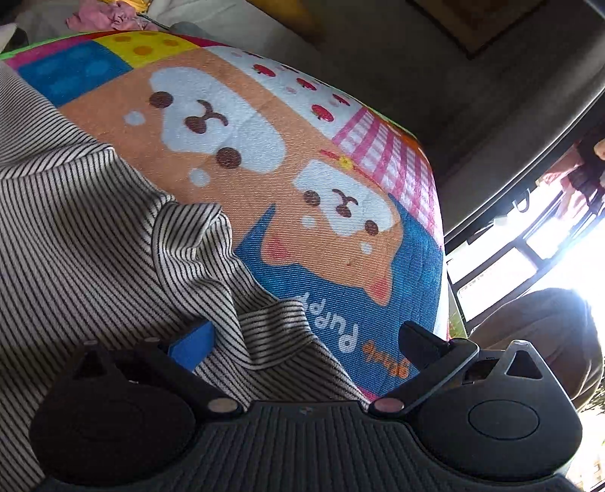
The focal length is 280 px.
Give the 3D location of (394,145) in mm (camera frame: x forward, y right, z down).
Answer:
(391, 134, -171)

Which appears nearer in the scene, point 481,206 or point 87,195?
point 87,195

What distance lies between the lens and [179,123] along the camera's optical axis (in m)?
0.189

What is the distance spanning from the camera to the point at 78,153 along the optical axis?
113 mm

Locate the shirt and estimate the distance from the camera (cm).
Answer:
(95,235), 10.3 cm

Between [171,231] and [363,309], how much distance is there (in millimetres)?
162

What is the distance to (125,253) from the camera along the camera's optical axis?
0.350ft

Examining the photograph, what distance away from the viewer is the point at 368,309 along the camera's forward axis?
23.0cm

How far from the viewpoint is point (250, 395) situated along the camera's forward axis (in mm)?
127

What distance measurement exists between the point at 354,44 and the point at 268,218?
1132 millimetres

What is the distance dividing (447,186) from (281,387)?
0.516 m

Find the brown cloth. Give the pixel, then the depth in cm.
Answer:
(541, 333), 61.8 cm

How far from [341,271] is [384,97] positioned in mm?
1079

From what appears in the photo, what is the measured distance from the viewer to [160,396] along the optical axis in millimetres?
55

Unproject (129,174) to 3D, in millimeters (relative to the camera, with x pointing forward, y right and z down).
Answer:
(124, -93, -44)

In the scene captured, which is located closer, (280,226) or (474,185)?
(280,226)

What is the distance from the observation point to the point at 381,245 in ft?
0.863

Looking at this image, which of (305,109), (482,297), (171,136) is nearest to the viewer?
(171,136)

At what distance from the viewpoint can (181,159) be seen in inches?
7.20
